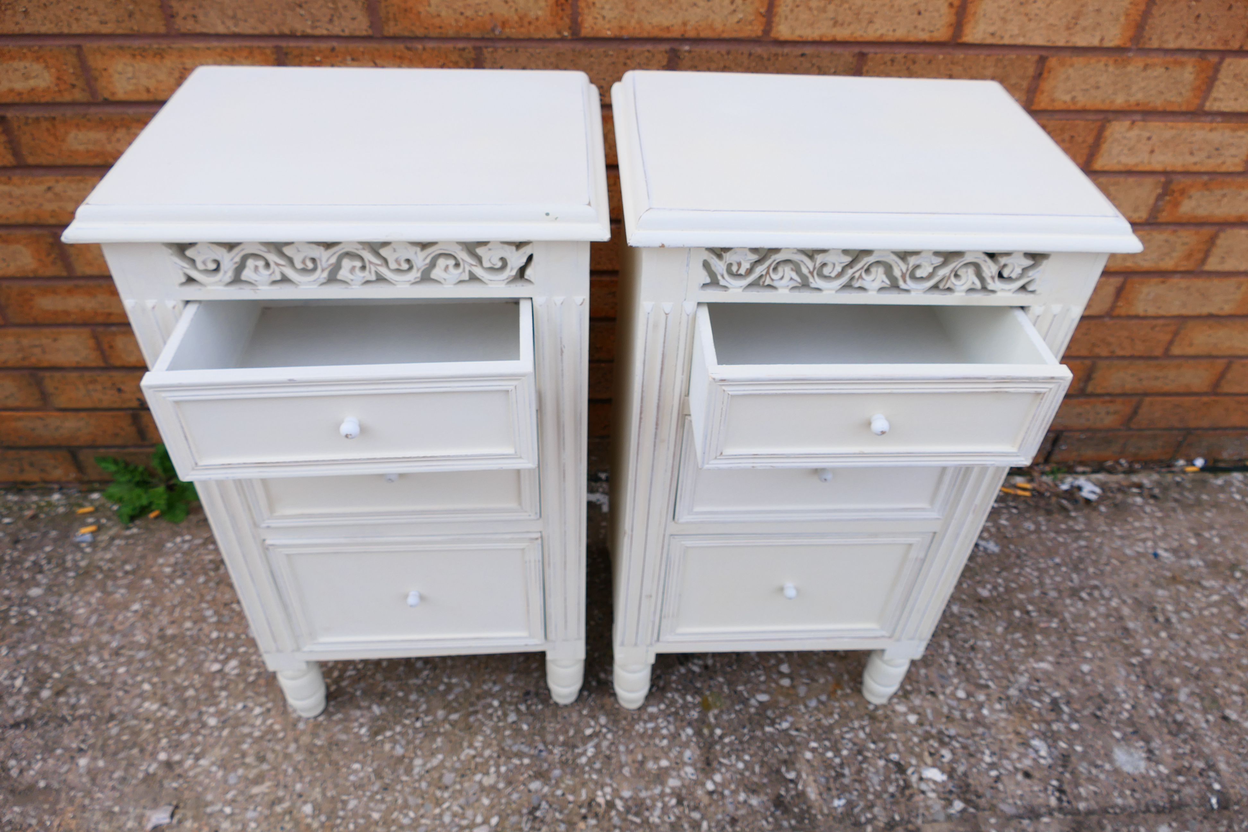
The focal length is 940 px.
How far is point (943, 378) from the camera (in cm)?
68.9
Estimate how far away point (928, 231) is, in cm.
70.7
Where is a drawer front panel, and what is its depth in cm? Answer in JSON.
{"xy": [337, 397], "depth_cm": 68.7}
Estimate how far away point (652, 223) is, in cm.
69.0
